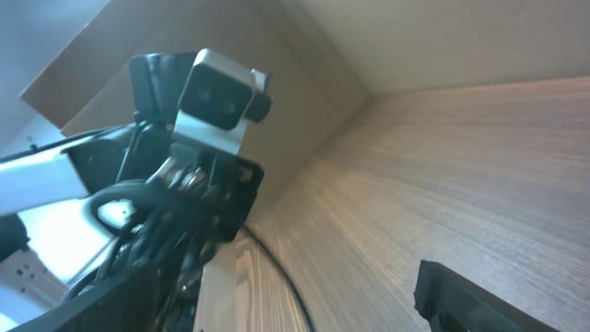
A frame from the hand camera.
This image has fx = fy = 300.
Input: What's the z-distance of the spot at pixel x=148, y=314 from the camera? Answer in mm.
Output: 87mm or so.
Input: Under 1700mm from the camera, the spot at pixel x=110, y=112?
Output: yes
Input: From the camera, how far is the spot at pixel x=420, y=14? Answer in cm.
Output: Maybe 55.8cm.
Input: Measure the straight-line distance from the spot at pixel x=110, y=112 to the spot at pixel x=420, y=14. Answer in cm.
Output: 85.4cm
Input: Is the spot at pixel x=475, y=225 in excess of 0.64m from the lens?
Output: no
